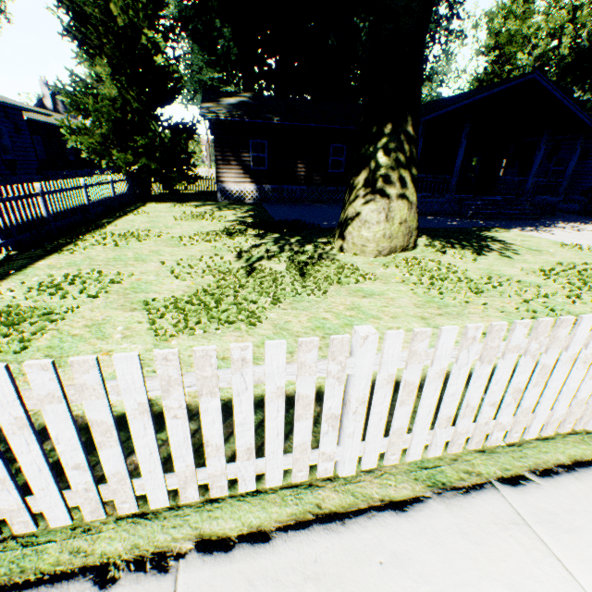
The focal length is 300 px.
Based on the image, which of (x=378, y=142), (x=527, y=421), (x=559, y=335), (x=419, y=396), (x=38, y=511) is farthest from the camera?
(x=378, y=142)

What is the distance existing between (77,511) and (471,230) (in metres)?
14.3

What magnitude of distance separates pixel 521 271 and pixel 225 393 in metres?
7.93

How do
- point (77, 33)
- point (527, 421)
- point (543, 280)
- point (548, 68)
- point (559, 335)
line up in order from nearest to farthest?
point (559, 335), point (527, 421), point (543, 280), point (77, 33), point (548, 68)

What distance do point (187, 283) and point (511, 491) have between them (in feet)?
18.2

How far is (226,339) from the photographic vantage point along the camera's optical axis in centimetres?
409

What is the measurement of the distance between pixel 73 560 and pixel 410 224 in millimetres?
9024

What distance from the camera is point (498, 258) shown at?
8.52 metres

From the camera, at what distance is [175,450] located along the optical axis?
1.83 m

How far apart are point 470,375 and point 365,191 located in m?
6.04

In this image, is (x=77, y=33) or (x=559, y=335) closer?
(x=559, y=335)

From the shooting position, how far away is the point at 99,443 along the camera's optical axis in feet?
5.57

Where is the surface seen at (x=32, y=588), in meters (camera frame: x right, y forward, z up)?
(-1.41, 1.58, -1.57)

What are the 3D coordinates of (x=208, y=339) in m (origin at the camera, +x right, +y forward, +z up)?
(-1.20, 4.05, -0.60)

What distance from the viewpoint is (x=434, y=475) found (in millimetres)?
2248

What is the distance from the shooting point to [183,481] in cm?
196

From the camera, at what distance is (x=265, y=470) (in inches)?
83.7

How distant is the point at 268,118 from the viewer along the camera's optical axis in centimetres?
1620

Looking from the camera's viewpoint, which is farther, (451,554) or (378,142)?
(378,142)

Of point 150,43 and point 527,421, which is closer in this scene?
point 527,421

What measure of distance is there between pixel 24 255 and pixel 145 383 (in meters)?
8.07

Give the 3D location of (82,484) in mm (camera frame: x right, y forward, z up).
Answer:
(-1289, 1789, -1138)

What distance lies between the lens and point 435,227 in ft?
42.5
